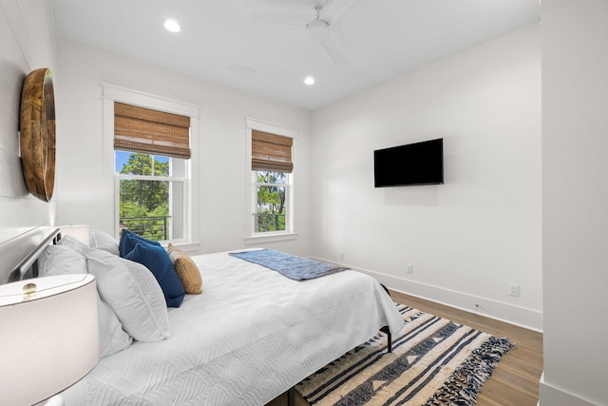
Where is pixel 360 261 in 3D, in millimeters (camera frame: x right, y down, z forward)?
(869, 905, 4160)

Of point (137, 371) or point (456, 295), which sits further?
point (456, 295)

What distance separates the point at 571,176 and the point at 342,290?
146cm

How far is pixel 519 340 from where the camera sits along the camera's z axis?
2383 millimetres

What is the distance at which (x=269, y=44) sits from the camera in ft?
9.45

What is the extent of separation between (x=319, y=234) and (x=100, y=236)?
3.33m

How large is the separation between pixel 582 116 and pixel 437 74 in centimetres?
214

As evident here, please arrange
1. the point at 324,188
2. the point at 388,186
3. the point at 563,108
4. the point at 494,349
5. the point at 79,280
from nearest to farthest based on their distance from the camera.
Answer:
the point at 79,280
the point at 563,108
the point at 494,349
the point at 388,186
the point at 324,188

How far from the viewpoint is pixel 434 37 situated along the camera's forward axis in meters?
2.78

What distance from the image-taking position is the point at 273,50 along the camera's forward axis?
9.87ft

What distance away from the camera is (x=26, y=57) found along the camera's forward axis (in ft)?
4.11

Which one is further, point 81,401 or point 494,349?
point 494,349

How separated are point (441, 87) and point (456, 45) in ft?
1.49

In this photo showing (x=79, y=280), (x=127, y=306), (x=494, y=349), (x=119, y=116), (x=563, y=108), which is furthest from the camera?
(x=119, y=116)

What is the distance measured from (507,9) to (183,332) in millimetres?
3481

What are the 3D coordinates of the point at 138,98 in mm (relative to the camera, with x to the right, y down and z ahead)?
(-1933, -1218, 3156)

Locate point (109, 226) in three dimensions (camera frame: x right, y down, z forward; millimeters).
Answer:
(-2154, 263, 3002)

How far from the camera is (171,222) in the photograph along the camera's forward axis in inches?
142

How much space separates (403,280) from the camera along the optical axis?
3.59 metres

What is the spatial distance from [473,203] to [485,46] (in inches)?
66.1

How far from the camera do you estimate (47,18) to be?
6.66ft

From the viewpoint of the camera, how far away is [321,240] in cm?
484

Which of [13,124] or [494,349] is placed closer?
[13,124]
